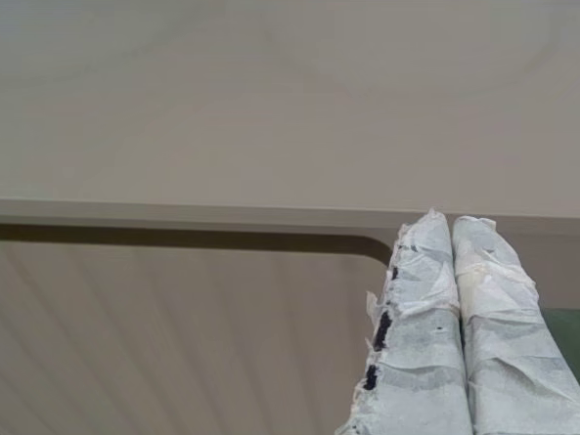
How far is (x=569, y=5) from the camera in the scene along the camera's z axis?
19.18 inches

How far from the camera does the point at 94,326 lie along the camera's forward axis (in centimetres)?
48.4

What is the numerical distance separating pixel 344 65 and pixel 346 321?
181 mm

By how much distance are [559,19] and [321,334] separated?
0.300 meters

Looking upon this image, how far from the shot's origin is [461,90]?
1.400 feet

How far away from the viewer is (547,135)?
1.262 feet

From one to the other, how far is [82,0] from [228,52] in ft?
0.508

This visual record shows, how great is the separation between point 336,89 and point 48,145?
0.616 feet

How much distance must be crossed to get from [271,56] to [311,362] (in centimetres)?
22.6

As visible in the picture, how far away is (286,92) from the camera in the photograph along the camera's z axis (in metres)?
0.449

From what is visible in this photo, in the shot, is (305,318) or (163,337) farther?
(163,337)

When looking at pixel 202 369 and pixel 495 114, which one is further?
pixel 202 369

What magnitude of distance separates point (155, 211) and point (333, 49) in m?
0.185

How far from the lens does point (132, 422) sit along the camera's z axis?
597mm

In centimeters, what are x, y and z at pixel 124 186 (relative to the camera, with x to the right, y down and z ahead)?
(-9.5, -1.7, 40.1)

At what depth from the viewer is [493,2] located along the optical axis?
502 mm

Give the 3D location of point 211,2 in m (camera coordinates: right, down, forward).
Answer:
(-0.059, -0.171, 0.545)

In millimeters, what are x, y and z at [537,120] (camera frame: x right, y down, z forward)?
(158, -63, 396)

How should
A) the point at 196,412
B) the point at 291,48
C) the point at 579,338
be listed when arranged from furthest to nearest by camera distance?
the point at 579,338
the point at 196,412
the point at 291,48

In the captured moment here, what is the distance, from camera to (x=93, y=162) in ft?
1.382

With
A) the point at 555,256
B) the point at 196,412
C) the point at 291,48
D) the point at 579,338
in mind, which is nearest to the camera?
the point at 555,256

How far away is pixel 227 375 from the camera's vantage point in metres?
0.508

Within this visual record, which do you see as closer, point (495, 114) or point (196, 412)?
point (495, 114)
